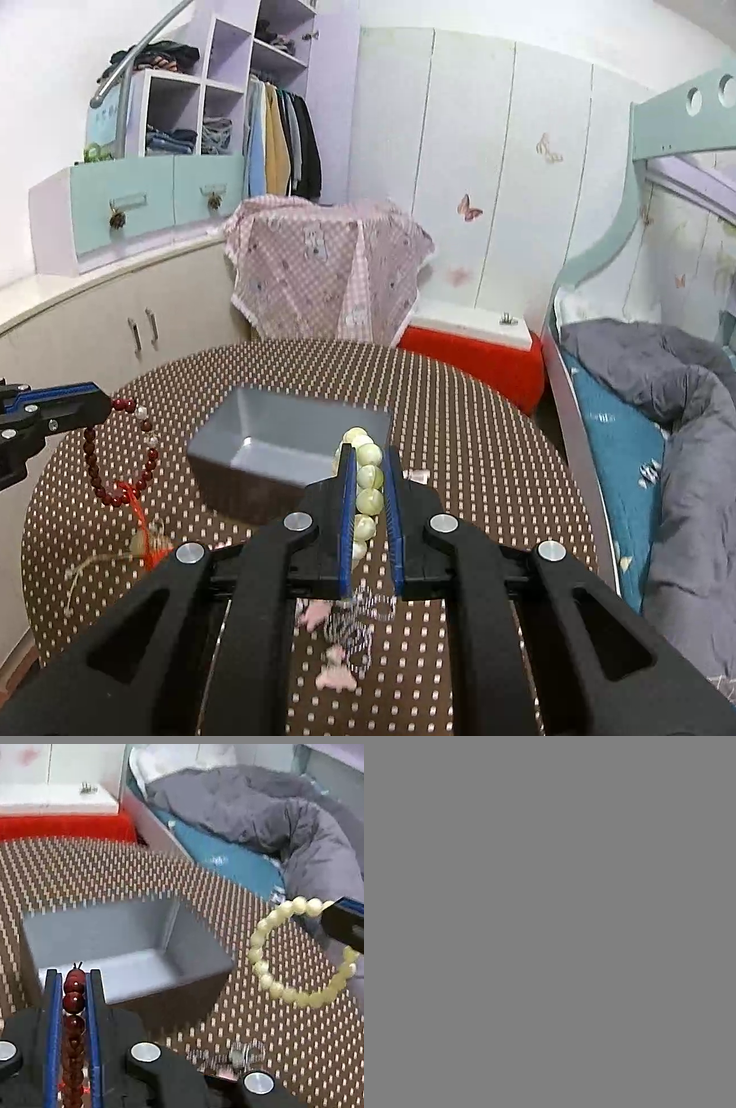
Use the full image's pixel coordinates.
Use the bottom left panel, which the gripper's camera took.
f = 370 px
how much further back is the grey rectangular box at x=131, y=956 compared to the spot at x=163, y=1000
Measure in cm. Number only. 9.5
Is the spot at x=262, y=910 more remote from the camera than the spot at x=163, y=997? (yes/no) yes
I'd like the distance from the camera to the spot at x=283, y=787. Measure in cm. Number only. 160.1
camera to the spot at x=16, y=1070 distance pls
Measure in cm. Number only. 7.1
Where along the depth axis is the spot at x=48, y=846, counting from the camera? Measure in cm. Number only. 46.9
